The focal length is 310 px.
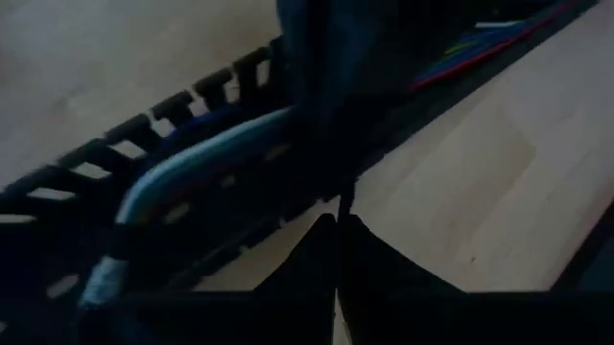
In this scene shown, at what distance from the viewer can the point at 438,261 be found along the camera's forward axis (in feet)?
0.49

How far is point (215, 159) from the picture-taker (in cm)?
10.3

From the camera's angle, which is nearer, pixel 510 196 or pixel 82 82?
pixel 82 82

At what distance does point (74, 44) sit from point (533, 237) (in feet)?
0.79

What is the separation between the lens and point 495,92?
6.64 inches

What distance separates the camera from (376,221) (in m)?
0.15

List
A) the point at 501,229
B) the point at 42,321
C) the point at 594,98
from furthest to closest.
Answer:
the point at 594,98
the point at 501,229
the point at 42,321

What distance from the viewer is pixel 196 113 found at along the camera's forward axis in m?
0.14

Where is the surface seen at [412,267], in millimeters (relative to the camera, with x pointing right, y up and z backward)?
(23, -21, -69)

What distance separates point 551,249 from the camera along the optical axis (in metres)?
0.16

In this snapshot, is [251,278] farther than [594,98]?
No

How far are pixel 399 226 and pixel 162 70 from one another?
133mm

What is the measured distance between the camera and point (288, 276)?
64mm

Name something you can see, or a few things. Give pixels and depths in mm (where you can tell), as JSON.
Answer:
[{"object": "thin black ziptie", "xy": [342, 195], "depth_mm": 147}, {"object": "dark band", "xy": [317, 78]}]

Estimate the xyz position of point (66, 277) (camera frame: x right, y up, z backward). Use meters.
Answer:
(-0.095, -0.040, -0.120)

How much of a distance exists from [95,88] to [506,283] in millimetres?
215

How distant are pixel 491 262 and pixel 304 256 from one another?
0.12 metres

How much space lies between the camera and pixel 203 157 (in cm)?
10.1
